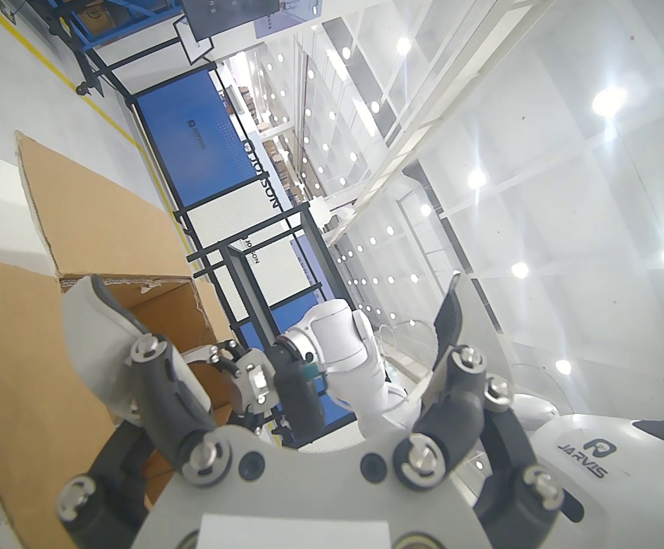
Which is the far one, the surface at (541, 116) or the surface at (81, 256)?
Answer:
the surface at (541, 116)
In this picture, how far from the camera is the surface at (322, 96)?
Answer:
536 centimetres
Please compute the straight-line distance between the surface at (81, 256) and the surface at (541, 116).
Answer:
514 centimetres
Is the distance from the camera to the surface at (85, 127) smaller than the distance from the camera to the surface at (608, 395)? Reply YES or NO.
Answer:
YES
